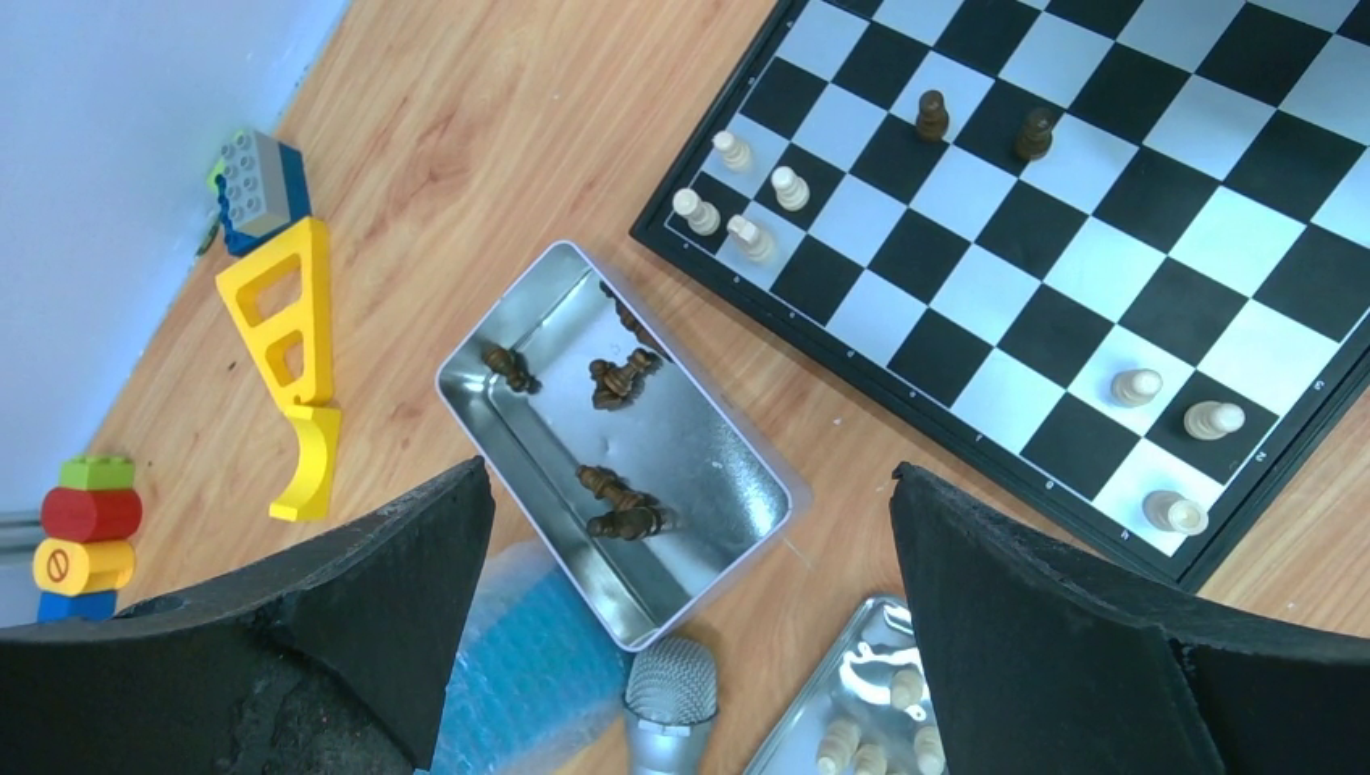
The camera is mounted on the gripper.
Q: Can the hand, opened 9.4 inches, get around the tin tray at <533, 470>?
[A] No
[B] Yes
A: B
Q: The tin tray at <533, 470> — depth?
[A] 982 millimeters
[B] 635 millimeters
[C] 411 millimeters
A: C
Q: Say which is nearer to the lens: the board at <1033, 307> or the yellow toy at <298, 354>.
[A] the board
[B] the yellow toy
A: A
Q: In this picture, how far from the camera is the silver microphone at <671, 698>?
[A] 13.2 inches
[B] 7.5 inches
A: A
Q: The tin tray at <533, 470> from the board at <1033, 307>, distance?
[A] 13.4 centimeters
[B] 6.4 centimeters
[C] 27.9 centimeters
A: C
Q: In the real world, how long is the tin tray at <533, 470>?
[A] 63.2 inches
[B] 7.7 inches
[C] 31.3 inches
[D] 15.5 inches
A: B
